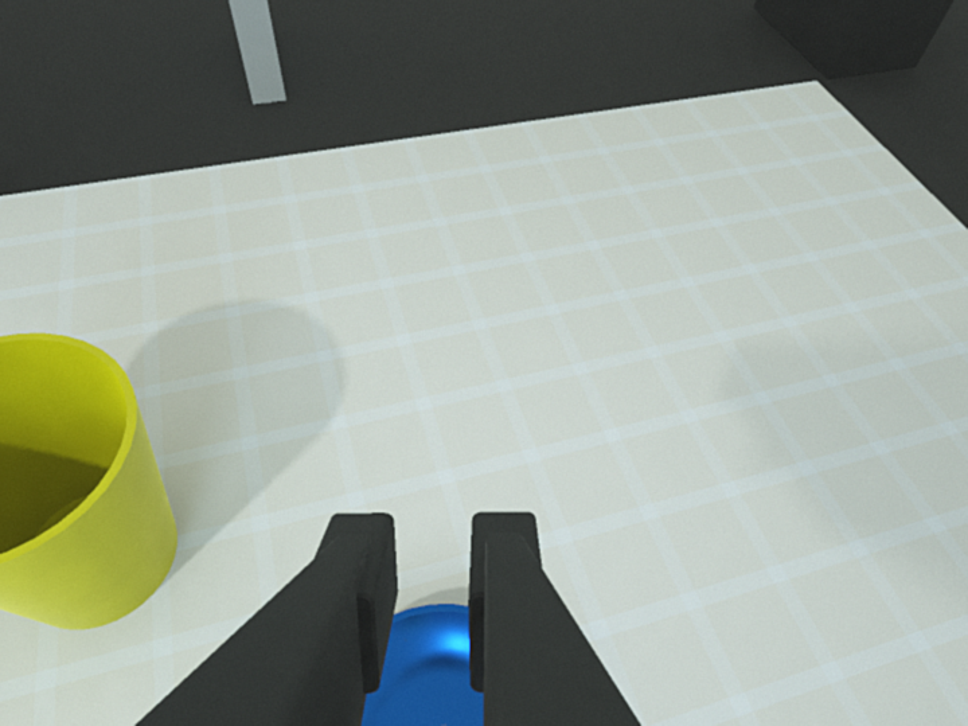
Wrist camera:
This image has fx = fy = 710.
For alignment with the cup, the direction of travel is left.
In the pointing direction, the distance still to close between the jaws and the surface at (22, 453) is 14.5 cm.
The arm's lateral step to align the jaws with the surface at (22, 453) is 17.3 cm left.
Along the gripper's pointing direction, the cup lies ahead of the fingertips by 15.7 cm.
